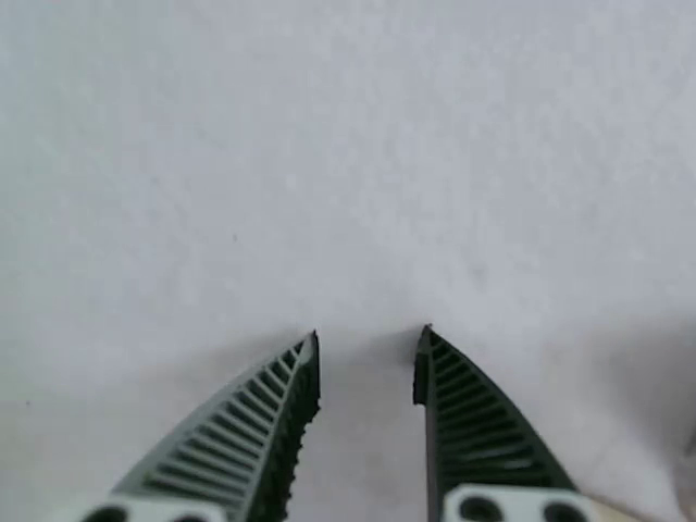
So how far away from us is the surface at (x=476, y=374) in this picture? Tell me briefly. The camera sees the surface at (x=476, y=374) at a depth of 9.4 cm.
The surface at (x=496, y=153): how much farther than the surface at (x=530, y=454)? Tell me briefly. In this image, the surface at (x=496, y=153) is behind the surface at (x=530, y=454) by roughly 4.1 cm.
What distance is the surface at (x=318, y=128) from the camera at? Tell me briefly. Relative to the camera, the surface at (x=318, y=128) sits at a depth of 11.8 cm.
